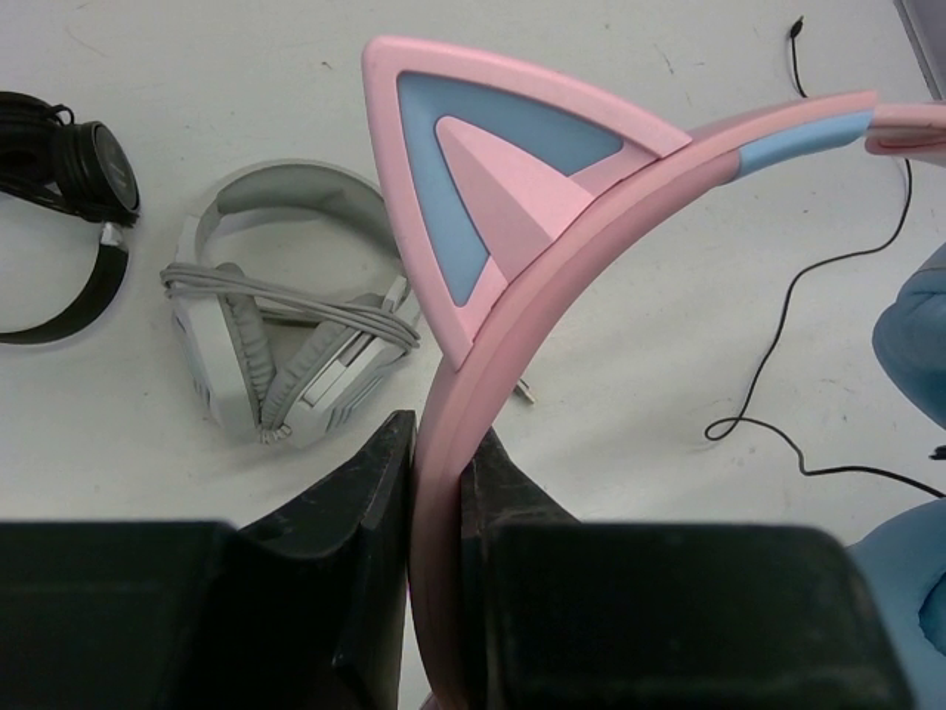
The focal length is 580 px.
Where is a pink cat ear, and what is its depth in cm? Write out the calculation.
Location: (503, 194)
Edge pixels: (369, 45), (558, 237)
Apparent span = √((558 - 369)² + (237 - 45)²) = 269 px
Physical span ≈ 4.1 cm
Distance from the camera = focal length · physical span / apparent span = 580 · 4.1 / 269 = 8.8 cm
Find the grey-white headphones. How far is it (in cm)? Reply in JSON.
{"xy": [247, 343], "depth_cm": 36.4}
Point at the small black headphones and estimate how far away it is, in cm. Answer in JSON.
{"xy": [67, 207], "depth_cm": 39.3}
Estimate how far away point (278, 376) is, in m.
0.359
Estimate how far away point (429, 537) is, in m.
0.106
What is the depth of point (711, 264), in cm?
52.5
